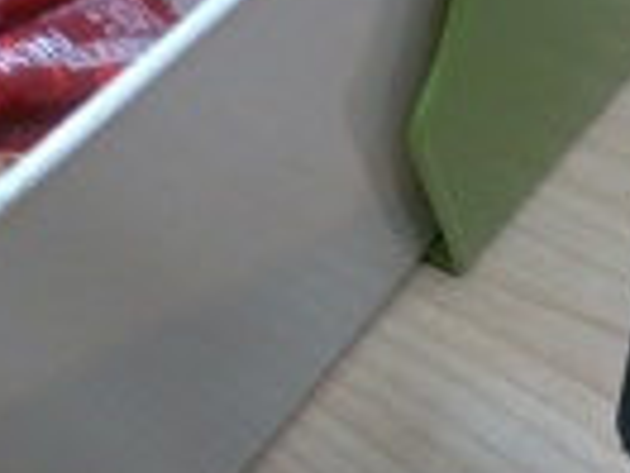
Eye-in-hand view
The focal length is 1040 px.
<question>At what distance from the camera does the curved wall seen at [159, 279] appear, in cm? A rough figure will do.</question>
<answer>13 centimeters</answer>
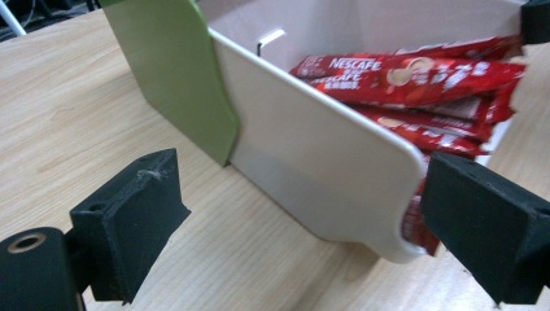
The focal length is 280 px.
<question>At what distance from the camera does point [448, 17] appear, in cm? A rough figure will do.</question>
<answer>17 centimeters</answer>
